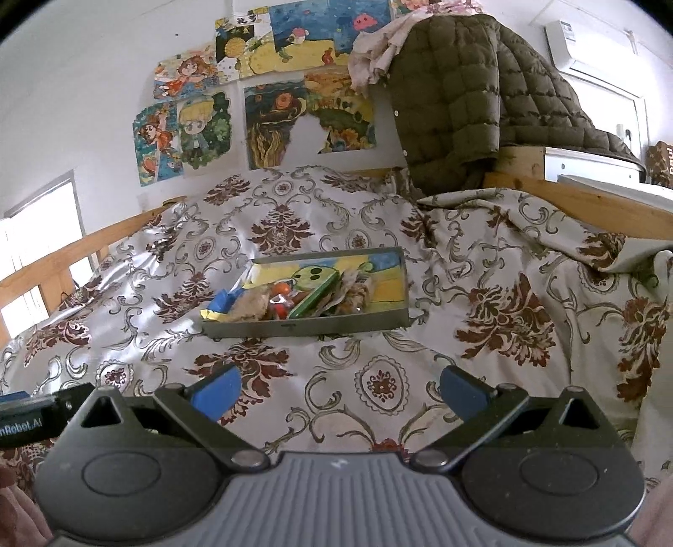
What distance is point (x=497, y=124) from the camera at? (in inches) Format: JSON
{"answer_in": 24}
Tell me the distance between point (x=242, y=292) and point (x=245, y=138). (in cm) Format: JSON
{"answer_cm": 88}
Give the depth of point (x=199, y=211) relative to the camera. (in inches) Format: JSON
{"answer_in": 35}
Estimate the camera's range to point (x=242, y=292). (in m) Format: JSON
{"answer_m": 0.58}
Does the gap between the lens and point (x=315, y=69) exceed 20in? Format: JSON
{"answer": true}
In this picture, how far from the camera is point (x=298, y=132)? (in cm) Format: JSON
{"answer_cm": 115}
